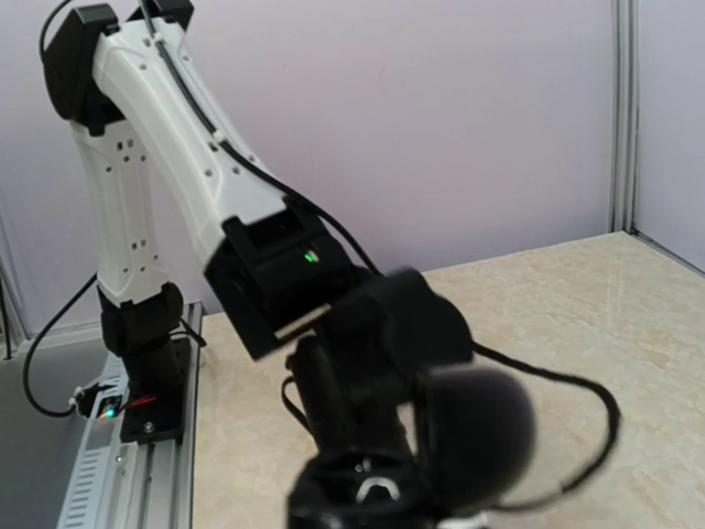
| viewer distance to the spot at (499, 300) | 747 millimeters |
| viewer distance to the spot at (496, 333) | 674 millimeters |
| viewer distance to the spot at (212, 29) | 707 millimeters |
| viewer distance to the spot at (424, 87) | 796 millimeters |
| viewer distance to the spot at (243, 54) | 729 millimeters |
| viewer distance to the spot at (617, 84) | 849 millimeters |
